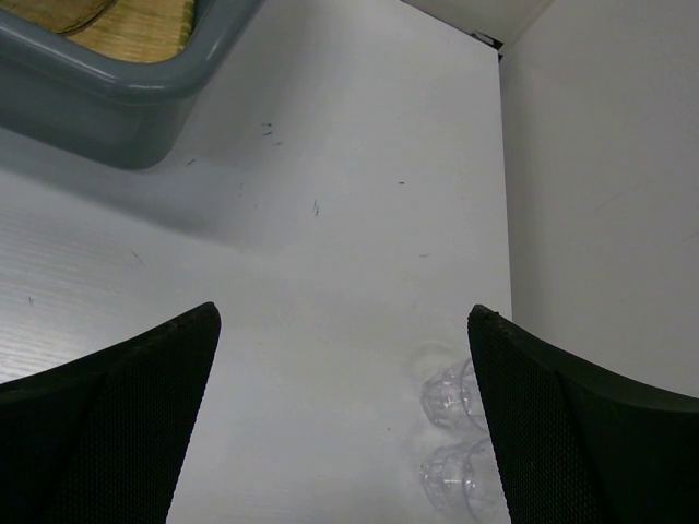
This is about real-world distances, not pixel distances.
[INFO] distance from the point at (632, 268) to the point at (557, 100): 0.248 metres.
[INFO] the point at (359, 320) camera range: 0.382 metres.
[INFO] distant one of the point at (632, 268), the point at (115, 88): The point at (632, 268).
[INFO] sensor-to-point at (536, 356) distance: 0.096 metres.
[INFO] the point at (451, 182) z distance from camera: 0.493 metres.
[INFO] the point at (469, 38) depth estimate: 0.617 metres.
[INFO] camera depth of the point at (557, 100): 0.516 metres.
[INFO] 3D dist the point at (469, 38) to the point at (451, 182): 0.269 metres.
